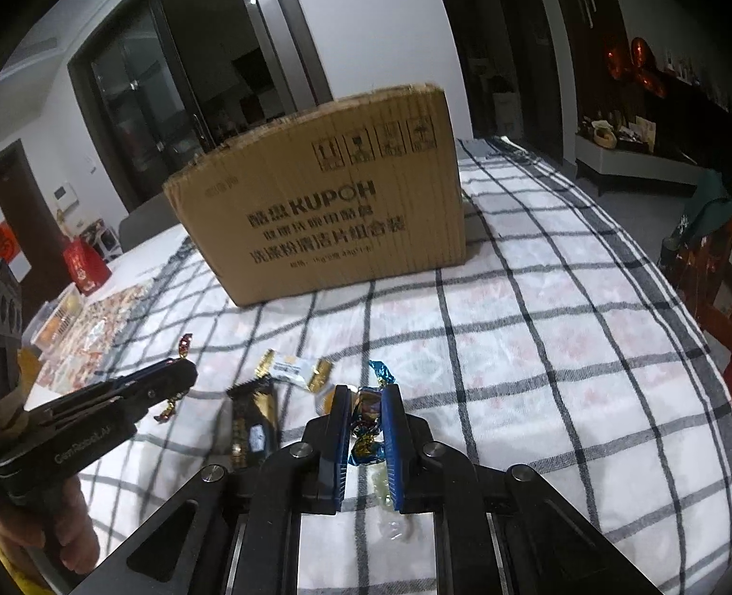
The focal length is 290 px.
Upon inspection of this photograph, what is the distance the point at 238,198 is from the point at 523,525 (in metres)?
0.25

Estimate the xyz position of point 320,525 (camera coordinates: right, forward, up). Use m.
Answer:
(-0.025, 0.124, -0.123)

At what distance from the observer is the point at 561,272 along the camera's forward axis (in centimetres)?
21.2

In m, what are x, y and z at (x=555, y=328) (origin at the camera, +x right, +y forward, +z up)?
(0.134, 0.176, -0.020)

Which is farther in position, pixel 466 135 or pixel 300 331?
pixel 466 135

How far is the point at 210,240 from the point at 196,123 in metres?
1.58

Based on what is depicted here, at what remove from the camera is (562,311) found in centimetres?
18.3

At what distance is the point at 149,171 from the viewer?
142.1 cm

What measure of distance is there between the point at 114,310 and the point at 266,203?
0.51 m

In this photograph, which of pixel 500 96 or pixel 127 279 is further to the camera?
pixel 500 96

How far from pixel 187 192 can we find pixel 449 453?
247mm

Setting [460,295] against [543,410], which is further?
[460,295]

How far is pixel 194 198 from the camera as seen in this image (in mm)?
201

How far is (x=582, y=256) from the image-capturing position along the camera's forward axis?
0.711ft

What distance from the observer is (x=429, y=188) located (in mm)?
200

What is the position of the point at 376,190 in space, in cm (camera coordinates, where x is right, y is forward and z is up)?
(0.8, 20.3, 7.7)

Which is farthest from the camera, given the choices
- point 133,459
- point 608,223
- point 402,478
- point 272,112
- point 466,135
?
point 272,112

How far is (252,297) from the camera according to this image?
0.919 ft

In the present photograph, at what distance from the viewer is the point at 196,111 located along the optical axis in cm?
118.6

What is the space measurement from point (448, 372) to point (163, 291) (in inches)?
17.74

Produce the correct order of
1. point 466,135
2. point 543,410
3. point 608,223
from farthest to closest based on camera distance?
point 466,135
point 608,223
point 543,410

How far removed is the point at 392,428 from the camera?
3.33 inches

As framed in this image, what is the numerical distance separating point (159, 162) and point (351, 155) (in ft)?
6.37
